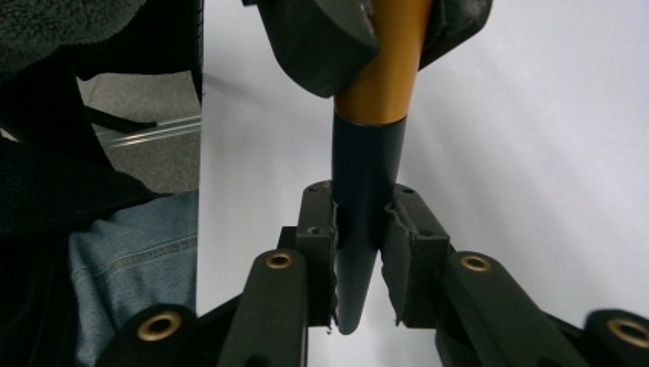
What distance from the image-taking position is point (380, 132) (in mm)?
73

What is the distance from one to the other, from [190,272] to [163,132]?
927 mm

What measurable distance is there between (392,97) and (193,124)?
3.684ft

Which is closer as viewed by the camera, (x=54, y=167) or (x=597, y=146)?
(x=597, y=146)

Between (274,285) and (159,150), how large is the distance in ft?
3.64

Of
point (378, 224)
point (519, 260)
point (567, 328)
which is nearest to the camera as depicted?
point (567, 328)

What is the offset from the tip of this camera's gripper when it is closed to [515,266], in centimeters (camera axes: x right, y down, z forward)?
(9.5, 3.9, 6.7)

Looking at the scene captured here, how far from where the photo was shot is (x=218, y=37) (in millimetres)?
332

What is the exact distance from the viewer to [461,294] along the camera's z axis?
6.2cm

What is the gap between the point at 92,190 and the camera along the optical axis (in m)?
0.33

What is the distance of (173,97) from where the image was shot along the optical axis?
1161 millimetres

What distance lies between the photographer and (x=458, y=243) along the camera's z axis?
191 mm

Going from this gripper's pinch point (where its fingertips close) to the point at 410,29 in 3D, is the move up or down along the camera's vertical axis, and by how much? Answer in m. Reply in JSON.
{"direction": "up", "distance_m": 0.035}

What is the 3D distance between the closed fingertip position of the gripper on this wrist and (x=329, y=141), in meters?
0.14

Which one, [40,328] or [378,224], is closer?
[378,224]

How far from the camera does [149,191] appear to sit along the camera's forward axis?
0.39 m

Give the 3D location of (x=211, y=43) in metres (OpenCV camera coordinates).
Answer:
(-0.111, -0.138, 0.328)

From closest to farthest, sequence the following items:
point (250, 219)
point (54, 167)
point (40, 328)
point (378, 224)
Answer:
point (378, 224)
point (250, 219)
point (40, 328)
point (54, 167)

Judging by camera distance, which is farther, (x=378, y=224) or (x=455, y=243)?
(x=455, y=243)

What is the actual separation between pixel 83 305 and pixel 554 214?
343 mm

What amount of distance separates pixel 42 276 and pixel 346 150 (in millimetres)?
307

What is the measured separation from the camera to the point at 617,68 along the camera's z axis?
10.02 inches

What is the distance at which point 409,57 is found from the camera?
0.06 m

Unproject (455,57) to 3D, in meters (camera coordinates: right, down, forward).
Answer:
(0.113, -0.108, 0.285)

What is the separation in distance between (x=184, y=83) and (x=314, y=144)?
1.12 meters

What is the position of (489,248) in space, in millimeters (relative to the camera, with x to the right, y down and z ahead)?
(93, 37, 187)

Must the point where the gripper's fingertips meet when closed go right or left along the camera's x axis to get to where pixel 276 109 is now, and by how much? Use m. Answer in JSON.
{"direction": "left", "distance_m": 0.048}
